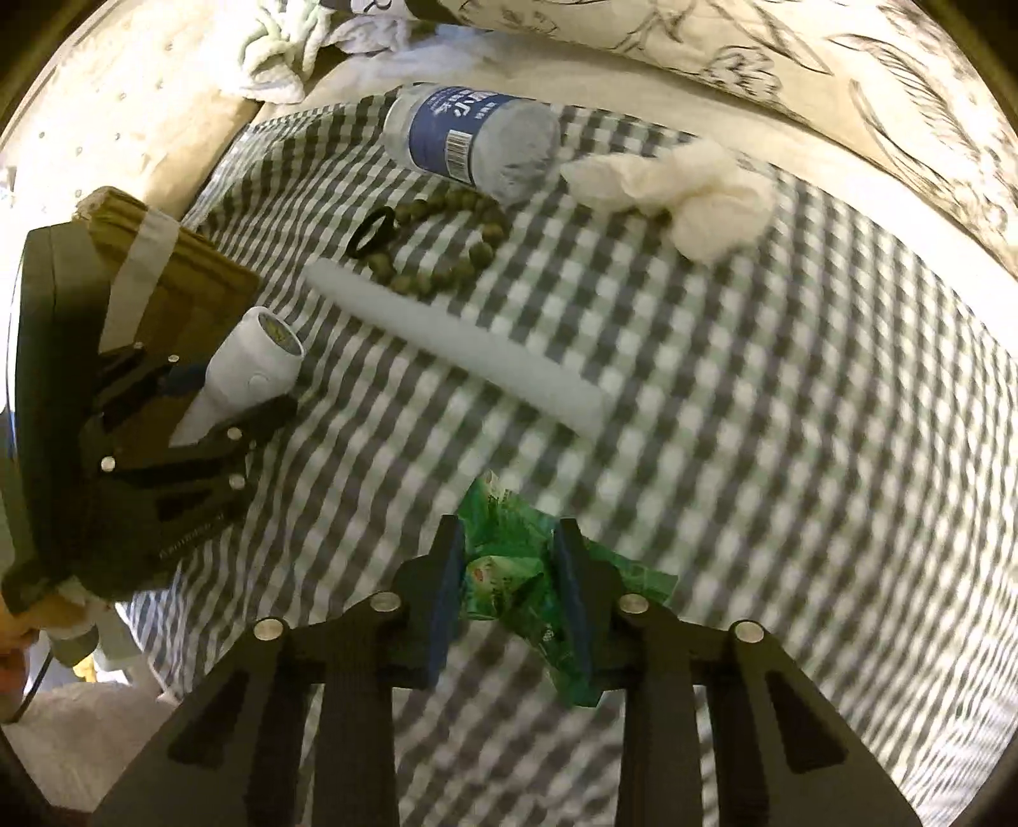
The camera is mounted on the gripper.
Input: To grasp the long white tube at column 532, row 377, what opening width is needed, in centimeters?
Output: My estimate is 2.0 centimeters.
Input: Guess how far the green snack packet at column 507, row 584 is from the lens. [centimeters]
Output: Maybe 11.4 centimeters.
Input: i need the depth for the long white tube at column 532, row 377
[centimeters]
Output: Estimated at 16.8 centimeters.
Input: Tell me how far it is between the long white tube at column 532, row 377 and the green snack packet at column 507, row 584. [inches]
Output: Around 3.5 inches, point to point.
